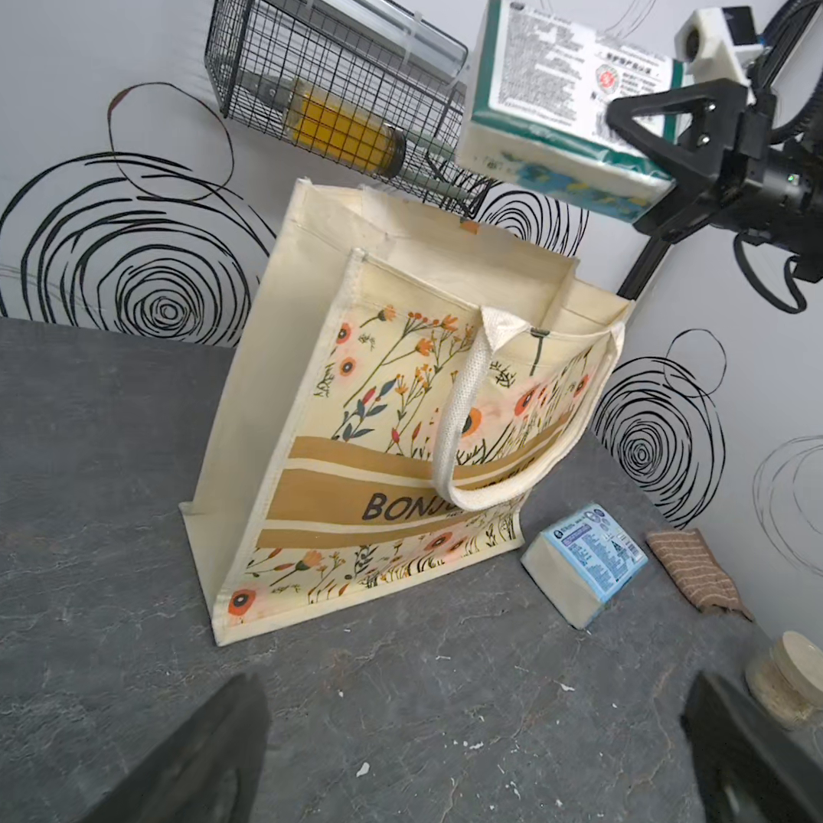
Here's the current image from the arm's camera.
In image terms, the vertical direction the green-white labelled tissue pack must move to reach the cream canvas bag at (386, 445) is down.
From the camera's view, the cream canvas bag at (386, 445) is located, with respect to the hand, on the left.
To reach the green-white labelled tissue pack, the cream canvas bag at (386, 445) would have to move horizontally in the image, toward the right.
